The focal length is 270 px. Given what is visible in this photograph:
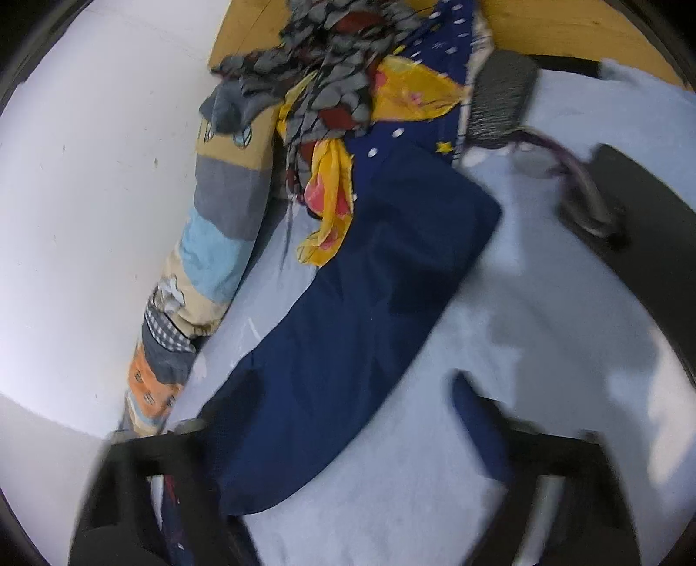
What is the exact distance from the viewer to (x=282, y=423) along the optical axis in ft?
0.79

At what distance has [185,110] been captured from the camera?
0.66 meters

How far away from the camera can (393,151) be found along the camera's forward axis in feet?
0.67

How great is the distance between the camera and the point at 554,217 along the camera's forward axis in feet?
0.45

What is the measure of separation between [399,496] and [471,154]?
0.28 meters

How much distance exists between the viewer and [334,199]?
24.7cm

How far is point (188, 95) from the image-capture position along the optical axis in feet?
2.08

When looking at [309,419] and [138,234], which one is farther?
[138,234]

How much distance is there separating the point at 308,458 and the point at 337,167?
0.27m

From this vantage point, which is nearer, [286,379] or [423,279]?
[423,279]

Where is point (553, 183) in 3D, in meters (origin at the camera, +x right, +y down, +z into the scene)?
(0.146, -0.084, 0.141)

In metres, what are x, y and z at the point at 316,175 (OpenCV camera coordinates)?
(-0.037, -0.122, 0.246)

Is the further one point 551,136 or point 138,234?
point 138,234

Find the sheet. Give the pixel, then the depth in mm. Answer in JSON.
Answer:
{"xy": [522, 304], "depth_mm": 142}

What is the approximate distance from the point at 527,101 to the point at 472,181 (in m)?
0.13

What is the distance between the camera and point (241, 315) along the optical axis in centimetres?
40.6

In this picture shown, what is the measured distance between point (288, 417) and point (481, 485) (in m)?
0.19

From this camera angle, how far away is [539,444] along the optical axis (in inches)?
2.19
